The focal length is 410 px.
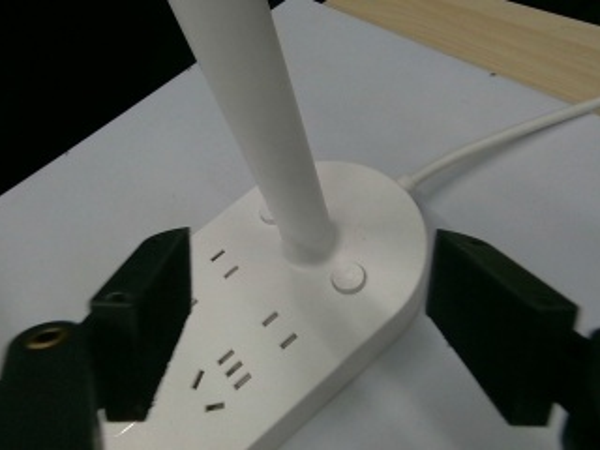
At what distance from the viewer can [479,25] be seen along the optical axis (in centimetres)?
32.8

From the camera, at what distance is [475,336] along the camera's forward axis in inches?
3.45

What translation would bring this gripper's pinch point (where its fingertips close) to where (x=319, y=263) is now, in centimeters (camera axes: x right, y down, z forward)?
(0.8, 1.1, 7.2)

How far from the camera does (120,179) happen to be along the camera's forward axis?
296 millimetres

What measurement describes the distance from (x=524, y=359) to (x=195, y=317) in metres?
0.141

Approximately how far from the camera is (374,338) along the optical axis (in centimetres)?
16.7

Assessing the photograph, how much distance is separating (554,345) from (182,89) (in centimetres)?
33.6

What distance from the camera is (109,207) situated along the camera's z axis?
283mm

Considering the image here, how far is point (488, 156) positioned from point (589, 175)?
4.7 centimetres

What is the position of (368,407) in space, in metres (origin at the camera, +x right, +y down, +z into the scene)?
(0.029, 0.079, 0.177)

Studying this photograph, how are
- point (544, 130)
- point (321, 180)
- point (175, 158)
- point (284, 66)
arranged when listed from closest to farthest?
1. point (284, 66)
2. point (321, 180)
3. point (544, 130)
4. point (175, 158)

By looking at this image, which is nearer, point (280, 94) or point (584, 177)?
point (280, 94)

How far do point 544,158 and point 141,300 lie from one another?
0.745ft

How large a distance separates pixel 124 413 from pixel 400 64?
11.25 inches

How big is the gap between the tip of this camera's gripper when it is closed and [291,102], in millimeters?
44

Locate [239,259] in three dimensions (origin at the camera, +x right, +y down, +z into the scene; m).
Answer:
(-0.030, 0.017, 0.196)

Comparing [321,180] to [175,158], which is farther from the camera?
[175,158]

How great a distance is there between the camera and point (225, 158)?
28.2 centimetres

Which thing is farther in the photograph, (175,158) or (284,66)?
(175,158)

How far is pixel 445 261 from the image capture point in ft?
0.323

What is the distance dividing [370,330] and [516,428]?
66 mm

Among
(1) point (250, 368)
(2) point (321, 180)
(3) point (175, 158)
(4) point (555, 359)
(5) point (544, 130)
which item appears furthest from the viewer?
(3) point (175, 158)

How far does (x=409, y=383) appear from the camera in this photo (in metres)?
0.179

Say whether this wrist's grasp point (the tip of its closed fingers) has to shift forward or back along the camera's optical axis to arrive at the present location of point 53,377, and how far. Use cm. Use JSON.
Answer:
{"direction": "back", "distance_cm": 5.9}

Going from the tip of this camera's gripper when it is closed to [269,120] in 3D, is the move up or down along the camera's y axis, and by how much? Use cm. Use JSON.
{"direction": "up", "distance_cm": 3.7}

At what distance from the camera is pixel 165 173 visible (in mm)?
288

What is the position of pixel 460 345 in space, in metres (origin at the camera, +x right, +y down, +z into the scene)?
(0.036, 0.027, 0.094)
